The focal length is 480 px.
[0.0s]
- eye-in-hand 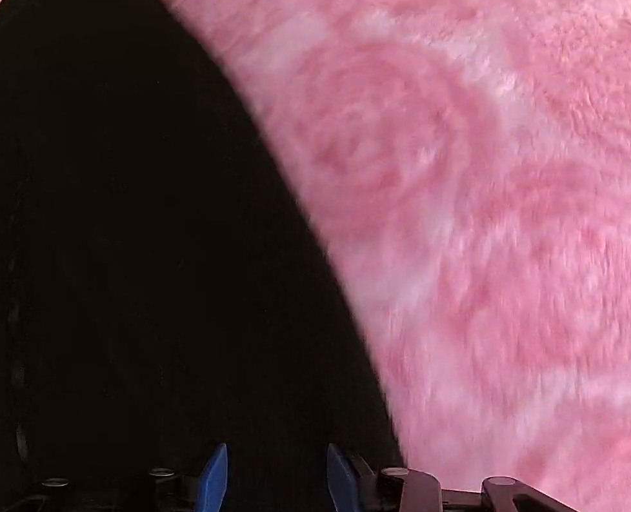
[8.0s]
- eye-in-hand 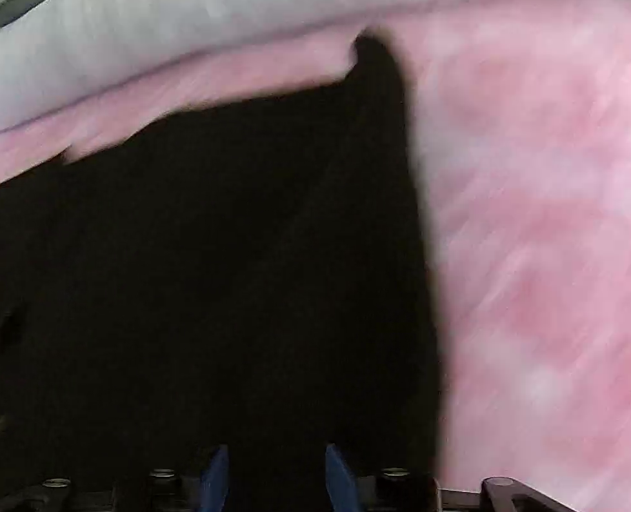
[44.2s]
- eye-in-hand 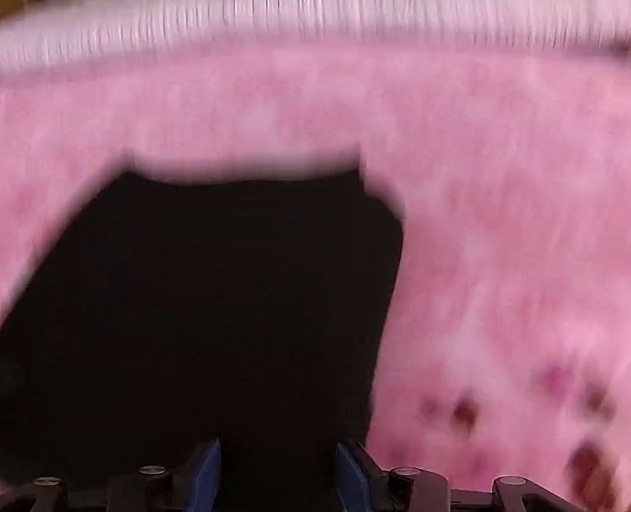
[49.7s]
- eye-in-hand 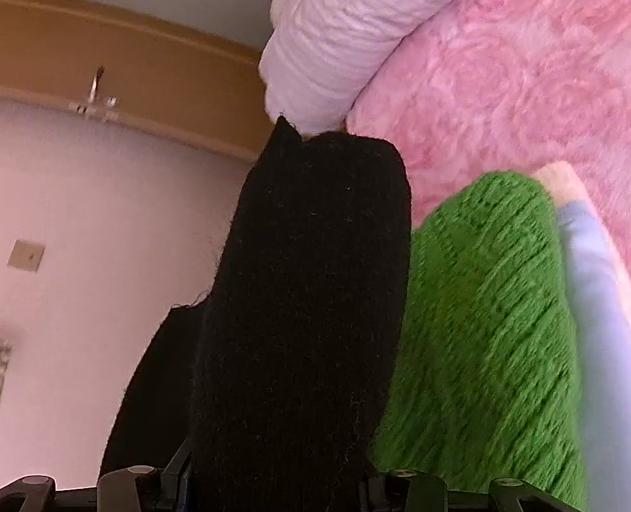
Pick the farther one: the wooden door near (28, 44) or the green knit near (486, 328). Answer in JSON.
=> {"answer": "wooden door"}
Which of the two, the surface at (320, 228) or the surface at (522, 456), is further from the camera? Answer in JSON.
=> {"answer": "surface at (522, 456)"}
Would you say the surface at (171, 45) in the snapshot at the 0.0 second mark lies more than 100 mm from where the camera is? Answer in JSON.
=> {"answer": true}
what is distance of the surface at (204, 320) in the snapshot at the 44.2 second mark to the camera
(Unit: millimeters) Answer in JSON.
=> {"answer_mm": 212}
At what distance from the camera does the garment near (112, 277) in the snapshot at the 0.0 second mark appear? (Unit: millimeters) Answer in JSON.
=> {"answer_mm": 231}
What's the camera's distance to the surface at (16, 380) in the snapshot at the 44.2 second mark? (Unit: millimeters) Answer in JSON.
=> {"answer_mm": 189}
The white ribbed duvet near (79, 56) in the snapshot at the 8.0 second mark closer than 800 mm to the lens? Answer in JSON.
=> {"answer": true}
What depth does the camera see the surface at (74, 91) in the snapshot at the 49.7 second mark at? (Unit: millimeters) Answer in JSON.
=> {"answer_mm": 1355}
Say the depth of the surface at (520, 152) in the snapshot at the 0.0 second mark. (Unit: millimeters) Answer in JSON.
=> {"answer_mm": 198}
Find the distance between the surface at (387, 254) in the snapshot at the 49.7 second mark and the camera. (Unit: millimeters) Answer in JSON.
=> {"answer_mm": 115}
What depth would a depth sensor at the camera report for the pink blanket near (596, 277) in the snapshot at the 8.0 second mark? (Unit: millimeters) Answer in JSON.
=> {"answer_mm": 152}
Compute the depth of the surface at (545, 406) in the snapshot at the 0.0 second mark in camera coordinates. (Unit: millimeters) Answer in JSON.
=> {"answer_mm": 159}
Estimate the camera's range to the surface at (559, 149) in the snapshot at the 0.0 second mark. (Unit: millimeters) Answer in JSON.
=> {"answer_mm": 193}
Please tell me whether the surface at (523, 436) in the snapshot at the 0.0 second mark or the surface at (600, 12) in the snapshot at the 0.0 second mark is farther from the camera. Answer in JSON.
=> {"answer": "surface at (600, 12) in the snapshot at the 0.0 second mark"}
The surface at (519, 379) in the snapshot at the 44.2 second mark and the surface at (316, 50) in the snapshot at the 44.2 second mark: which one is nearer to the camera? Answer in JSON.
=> {"answer": "surface at (519, 379) in the snapshot at the 44.2 second mark"}
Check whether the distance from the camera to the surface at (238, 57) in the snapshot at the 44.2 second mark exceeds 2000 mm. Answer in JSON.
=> {"answer": false}
